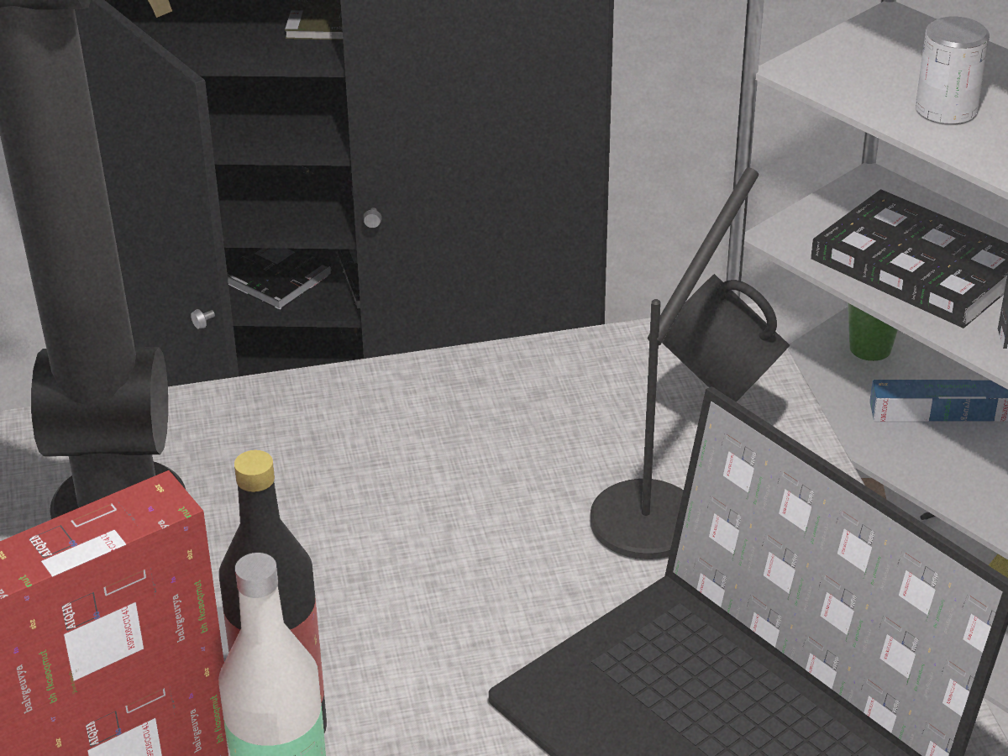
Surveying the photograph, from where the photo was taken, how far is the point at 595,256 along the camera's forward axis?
2.98 metres

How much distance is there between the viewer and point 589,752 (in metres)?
1.69

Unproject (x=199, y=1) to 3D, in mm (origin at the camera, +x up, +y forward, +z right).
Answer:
(566, 2986, -458)

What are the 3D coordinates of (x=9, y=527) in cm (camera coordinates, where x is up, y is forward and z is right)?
(-14.5, 193.2, -48.1)

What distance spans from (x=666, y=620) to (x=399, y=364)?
47.6 cm

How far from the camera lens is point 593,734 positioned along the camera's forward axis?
170.1cm

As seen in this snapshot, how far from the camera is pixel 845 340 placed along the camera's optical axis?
2.88m

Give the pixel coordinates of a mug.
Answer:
[726, 337]

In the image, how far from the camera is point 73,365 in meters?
1.76

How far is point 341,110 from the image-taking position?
302.0 cm

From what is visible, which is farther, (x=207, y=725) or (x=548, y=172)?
(x=548, y=172)

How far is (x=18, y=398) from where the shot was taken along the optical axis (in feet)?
10.52

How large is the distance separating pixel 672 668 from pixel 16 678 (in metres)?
0.59

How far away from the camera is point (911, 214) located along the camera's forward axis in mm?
2627

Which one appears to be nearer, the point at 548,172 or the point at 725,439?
the point at 725,439

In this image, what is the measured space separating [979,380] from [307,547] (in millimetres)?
1197

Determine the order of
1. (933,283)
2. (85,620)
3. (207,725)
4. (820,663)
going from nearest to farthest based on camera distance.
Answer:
(85,620) → (207,725) → (820,663) → (933,283)

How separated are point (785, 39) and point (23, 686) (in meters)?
2.96
